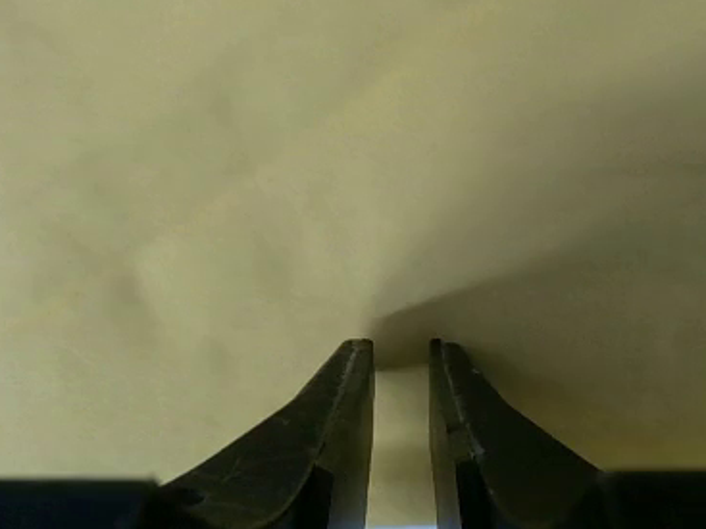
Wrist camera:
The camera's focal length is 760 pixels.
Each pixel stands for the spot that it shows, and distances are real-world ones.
Straight-line distance, the point at 485,318 to the point at 381,312: 2.3 centimetres.
The point at 491,283 lies at roughly 14.9 centimetres from the camera.
In camera coordinates, the point at 608,524 has a depth of 3.2 centimetres.
